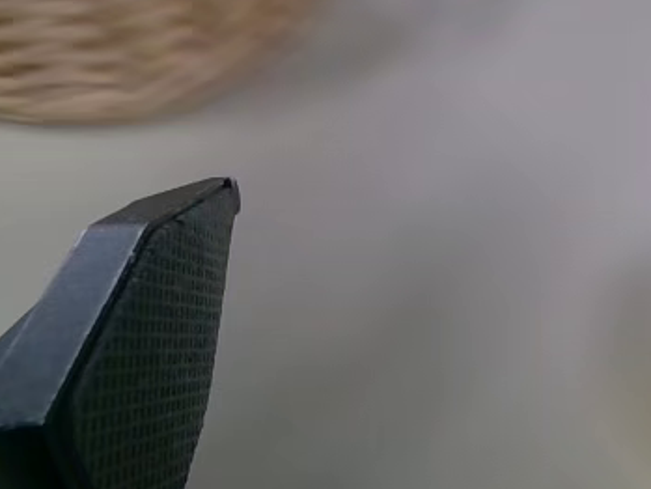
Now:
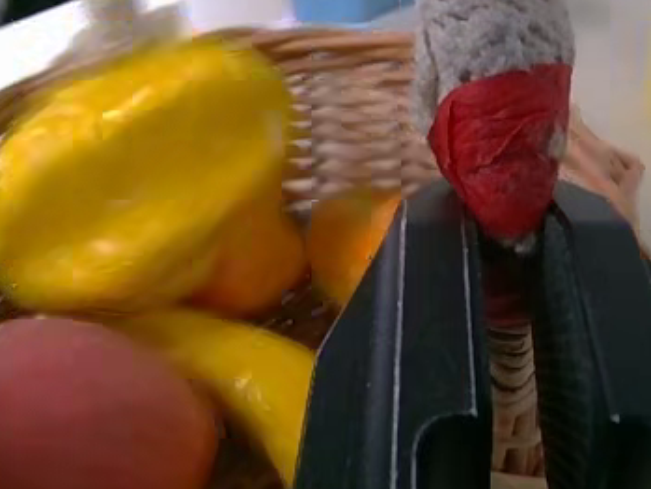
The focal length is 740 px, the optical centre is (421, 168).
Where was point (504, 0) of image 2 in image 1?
out of view
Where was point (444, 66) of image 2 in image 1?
out of view
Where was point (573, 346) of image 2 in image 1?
on the gripper
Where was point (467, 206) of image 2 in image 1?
on the gripper
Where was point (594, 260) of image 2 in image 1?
on the gripper
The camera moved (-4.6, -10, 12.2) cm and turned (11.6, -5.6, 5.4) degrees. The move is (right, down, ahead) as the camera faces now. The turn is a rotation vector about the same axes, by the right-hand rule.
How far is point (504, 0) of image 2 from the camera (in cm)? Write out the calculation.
Match in image 1: out of view, so can't triangulate
Depth ≈ 7.9 cm
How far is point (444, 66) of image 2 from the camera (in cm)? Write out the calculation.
Match in image 1: out of view, so can't triangulate
Depth ≈ 8.1 cm
